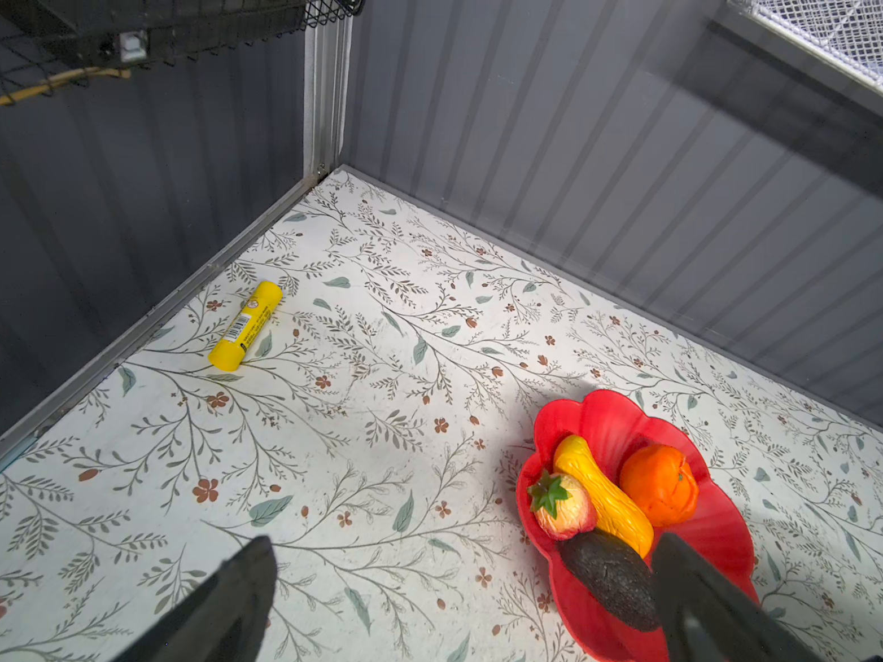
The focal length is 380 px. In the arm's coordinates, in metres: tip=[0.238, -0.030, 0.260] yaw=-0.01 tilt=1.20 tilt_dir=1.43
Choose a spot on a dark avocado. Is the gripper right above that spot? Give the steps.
Dark avocado: pixel (599, 558)
Going straight down, the gripper lands at: (353, 645)
Offset right in the image ≈ 0.194 m
Offset up in the image ≈ 0.055 m
Image right, in the arm's axes = (cos(yaw), sin(yaw)) = (cos(-0.01), sin(-0.01)) = (1.000, -0.010)
Image up, in the arm's axes = (-sin(yaw), cos(yaw)) = (0.010, 1.000)
Move = offset right * image right + offset up * image up = 0.194 * (1.000, -0.010) + 0.055 * (0.010, 1.000) = (0.195, 0.053) m
Target = tip + move = (0.238, -0.030) + (0.195, 0.053) = (0.433, 0.023) m
Length of the move = sqrt(0.195^2 + 0.053^2) = 0.202 m
Lined up (within 0.02 m)? 0.202 >= 0.02, so no
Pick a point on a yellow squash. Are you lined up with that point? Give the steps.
Yellow squash: pixel (622, 520)
Going straight down, the gripper lands at: (353, 645)
Offset right in the image ≈ 0.229 m
Offset up in the image ≈ 0.087 m
Image right, in the arm's axes = (cos(yaw), sin(yaw)) = (cos(-0.01), sin(-0.01)) = (1.000, -0.010)
Image up, in the arm's axes = (-sin(yaw), cos(yaw)) = (0.010, 1.000)
Move = offset right * image right + offset up * image up = 0.229 * (1.000, -0.010) + 0.087 * (0.010, 1.000) = (0.230, 0.085) m
Target = tip + move = (0.238, -0.030) + (0.230, 0.085) = (0.468, 0.055) m
Length of the move = sqrt(0.230^2 + 0.085^2) = 0.245 m
Lined up (within 0.02 m)? 0.245 >= 0.02, so no
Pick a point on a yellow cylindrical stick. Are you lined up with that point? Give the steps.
Yellow cylindrical stick: pixel (242, 332)
Going straight down, the gripper lands at: (353, 645)
Offset right in the image ≈ -0.143 m
Offset up in the image ≈ 0.220 m
Image right, in the arm's axes = (cos(yaw), sin(yaw)) = (cos(-0.01), sin(-0.01)) = (1.000, -0.010)
Image up, in the arm's axes = (-sin(yaw), cos(yaw)) = (0.010, 1.000)
Move = offset right * image right + offset up * image up = -0.143 * (1.000, -0.010) + 0.220 * (0.010, 1.000) = (-0.141, 0.221) m
Target = tip + move = (0.238, -0.030) + (-0.141, 0.221) = (0.097, 0.191) m
Length of the move = sqrt((-0.141)^2 + 0.221^2) = 0.262 m
Lined up (within 0.02 m)? 0.262 >= 0.02, so no
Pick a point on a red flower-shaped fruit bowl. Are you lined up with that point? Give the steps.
Red flower-shaped fruit bowl: pixel (607, 417)
Going straight down, the gripper lands at: (353, 645)
Offset right in the image ≈ 0.248 m
Offset up in the image ≈ 0.194 m
Image right, in the arm's axes = (cos(yaw), sin(yaw)) = (cos(-0.01), sin(-0.01)) = (1.000, -0.010)
Image up, in the arm's axes = (-sin(yaw), cos(yaw)) = (0.010, 1.000)
Move = offset right * image right + offset up * image up = 0.248 * (1.000, -0.010) + 0.194 * (0.010, 1.000) = (0.250, 0.192) m
Target = tip + move = (0.238, -0.030) + (0.250, 0.192) = (0.488, 0.162) m
Length of the move = sqrt(0.250^2 + 0.192^2) = 0.315 m
Lined up (within 0.02 m)? 0.315 >= 0.02, so no
